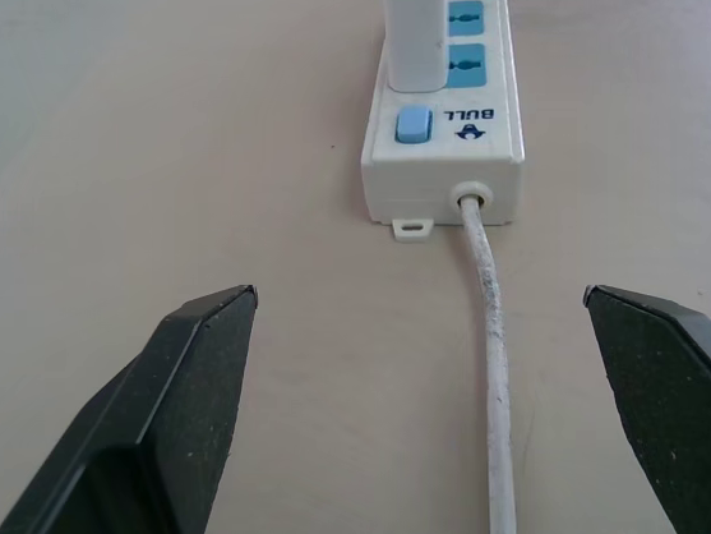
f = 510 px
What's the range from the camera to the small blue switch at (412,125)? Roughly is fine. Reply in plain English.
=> The small blue switch at (412,125) sits about 184 millimeters away.
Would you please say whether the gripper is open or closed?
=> Open
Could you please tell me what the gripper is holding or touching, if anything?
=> Nothing
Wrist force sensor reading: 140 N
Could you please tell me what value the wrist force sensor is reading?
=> The wrist force sensor reads 140 N.
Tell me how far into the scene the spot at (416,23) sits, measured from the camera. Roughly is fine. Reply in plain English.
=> Looks like 180 millimeters.
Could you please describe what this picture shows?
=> A white BULL power strip with a blue switch, blue sockets and something white plugged in lies on a pale surface, with its white cord running between two black gripper fingers.
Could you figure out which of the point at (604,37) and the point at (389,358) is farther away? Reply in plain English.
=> the point at (604,37)
